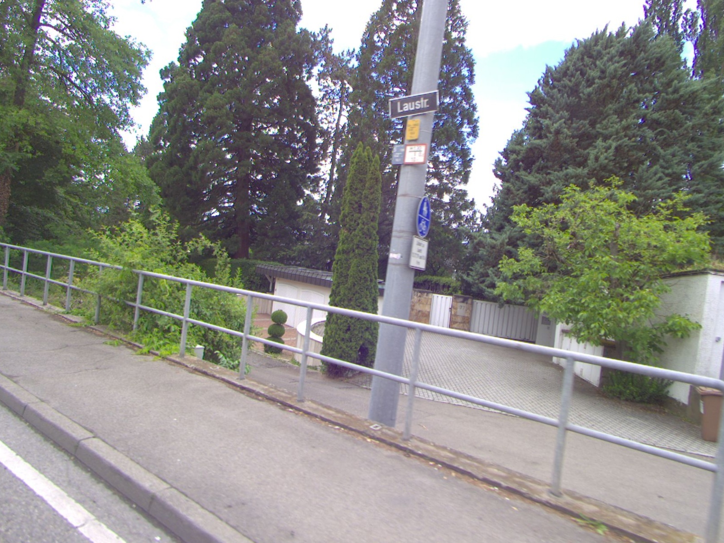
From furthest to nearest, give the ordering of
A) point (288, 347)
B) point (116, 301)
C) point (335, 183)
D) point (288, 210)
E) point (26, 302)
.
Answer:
point (288, 210) → point (335, 183) → point (288, 347) → point (26, 302) → point (116, 301)

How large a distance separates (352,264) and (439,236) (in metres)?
17.5

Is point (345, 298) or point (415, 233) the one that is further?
point (345, 298)

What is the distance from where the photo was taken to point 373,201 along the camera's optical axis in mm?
11465

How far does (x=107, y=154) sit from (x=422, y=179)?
50.0 ft

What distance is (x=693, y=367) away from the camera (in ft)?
31.1

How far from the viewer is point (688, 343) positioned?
9.81m

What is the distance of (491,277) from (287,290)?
12.2 m

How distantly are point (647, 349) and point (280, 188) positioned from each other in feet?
80.2

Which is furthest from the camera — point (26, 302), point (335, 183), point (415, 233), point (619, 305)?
point (335, 183)

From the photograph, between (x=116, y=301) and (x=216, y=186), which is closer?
(x=116, y=301)

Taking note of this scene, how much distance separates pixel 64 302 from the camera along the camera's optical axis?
986 centimetres

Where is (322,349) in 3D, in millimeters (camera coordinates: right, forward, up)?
(-1150, 12997, -2175)

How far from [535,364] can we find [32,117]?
17574 mm

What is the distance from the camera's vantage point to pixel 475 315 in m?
20.2

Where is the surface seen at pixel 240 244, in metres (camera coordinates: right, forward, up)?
(-9.27, 34.52, 2.02)

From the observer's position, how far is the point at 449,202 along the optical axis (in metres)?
23.9

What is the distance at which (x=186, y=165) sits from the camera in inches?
1166

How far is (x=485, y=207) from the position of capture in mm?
27933

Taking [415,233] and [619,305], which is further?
[619,305]

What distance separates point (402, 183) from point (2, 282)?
13275 millimetres

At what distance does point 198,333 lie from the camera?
734 centimetres

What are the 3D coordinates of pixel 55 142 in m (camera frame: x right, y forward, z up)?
(-10.26, 15.42, 4.15)
